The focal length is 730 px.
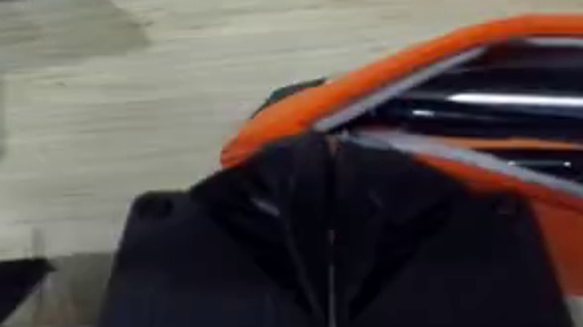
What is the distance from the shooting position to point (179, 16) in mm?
363

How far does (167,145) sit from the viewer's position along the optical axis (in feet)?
1.158

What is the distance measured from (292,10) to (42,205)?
0.504 ft

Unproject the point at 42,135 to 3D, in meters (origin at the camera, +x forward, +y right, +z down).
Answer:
(0.366, -0.123, -0.014)

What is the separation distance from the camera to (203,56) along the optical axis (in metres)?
0.357

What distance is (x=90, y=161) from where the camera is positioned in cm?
35.9

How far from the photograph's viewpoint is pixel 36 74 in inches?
14.66

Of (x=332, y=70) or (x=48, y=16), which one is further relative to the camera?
(x=48, y=16)

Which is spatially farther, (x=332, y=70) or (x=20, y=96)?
(x=20, y=96)

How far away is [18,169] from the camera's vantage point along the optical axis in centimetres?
36.5

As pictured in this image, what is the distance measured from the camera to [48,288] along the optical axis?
352 millimetres

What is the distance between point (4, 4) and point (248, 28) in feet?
0.437

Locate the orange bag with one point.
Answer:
(578,218)

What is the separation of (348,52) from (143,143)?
10.8cm

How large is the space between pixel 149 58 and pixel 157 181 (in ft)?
0.204

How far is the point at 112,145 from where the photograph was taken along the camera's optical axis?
0.358 meters

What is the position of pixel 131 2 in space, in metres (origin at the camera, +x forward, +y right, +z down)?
(0.369, -0.081, -0.082)
